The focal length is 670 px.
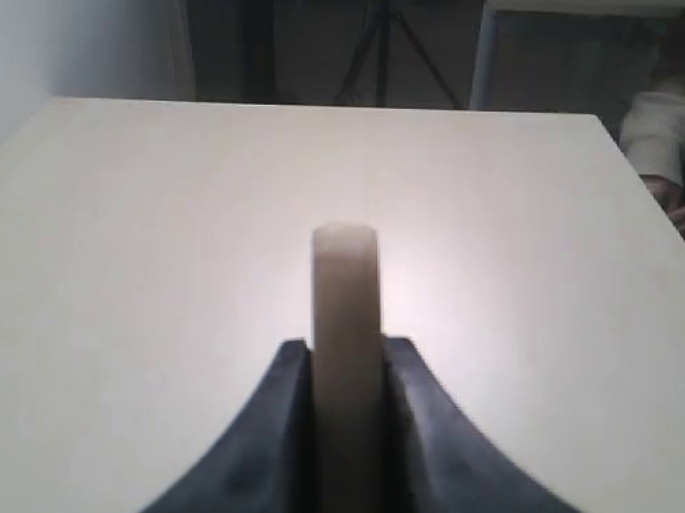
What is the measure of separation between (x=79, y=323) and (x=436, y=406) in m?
0.472

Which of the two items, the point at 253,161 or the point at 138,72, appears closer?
the point at 253,161

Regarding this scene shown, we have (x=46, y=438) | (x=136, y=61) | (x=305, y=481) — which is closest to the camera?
(x=305, y=481)

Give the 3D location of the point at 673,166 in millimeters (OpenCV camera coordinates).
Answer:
(525, -144, 1069)

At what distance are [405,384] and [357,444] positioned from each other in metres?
0.011

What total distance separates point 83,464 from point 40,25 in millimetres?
623

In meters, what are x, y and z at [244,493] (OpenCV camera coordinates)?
(-0.010, 0.025, 0.074)

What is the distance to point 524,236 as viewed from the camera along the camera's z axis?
615 mm

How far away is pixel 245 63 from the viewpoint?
80.08 inches

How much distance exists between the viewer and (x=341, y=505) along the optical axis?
0.322ft

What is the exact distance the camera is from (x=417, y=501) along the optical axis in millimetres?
75

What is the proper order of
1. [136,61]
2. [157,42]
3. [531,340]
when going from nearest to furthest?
[531,340], [136,61], [157,42]

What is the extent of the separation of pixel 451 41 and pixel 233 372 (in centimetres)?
305.0

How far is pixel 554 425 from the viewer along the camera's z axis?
0.438 m

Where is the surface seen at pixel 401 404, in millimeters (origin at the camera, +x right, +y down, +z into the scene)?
(8, 20, 94)

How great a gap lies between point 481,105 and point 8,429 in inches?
61.70

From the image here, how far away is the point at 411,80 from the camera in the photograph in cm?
261.2

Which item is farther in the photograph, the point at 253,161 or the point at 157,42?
the point at 157,42

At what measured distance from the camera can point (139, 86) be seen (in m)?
1.201

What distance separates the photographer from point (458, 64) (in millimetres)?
2960

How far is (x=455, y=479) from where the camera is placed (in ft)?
0.248
